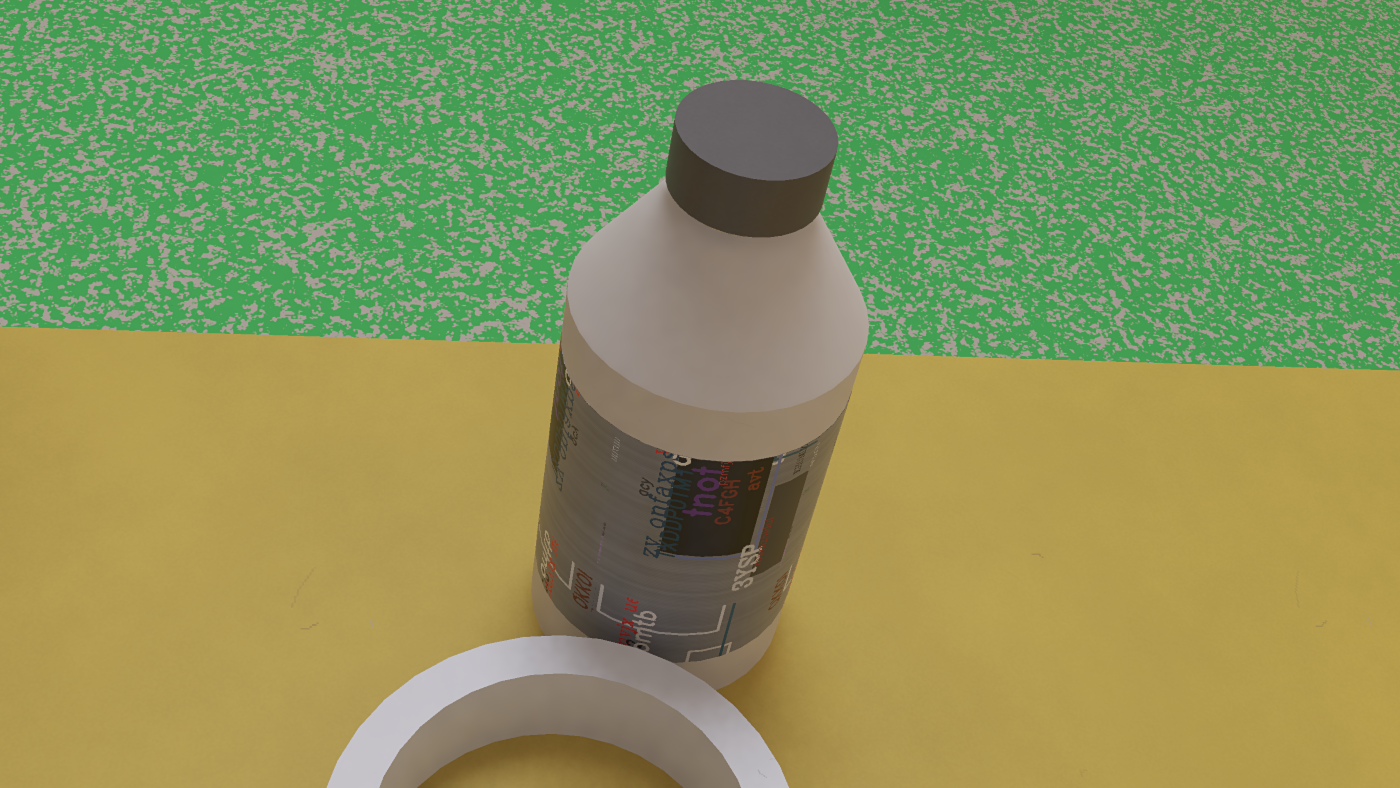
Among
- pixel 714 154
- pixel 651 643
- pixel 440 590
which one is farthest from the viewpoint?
pixel 440 590

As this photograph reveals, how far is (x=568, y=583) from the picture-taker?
342 millimetres

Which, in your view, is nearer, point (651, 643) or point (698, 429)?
point (698, 429)

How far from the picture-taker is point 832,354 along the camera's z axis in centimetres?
29.6

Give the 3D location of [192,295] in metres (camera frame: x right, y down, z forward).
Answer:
(-0.521, -0.101, 1.587)

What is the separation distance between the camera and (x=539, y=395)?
0.418 m

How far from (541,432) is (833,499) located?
0.079 metres

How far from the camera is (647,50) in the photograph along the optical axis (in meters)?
2.026

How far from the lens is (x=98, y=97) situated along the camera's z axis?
1787mm

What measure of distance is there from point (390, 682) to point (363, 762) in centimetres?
4.2

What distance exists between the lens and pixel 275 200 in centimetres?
170.9

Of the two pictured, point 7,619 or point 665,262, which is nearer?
point 665,262

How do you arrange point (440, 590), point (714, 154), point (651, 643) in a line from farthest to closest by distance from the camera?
point (440, 590), point (651, 643), point (714, 154)

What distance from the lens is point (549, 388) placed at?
1.378ft

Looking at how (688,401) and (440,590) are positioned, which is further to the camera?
(440,590)

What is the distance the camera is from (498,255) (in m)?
1.702

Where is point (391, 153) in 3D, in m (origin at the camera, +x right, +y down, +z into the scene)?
(-0.359, -0.280, 1.797)

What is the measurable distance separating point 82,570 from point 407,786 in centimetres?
9.6

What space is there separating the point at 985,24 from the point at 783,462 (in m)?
2.012

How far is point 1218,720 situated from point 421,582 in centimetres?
19.6

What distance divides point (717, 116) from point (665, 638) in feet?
0.394

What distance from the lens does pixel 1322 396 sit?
46.7 centimetres

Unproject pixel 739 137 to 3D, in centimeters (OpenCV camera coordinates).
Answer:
(0.7, -4.6, 27.6)
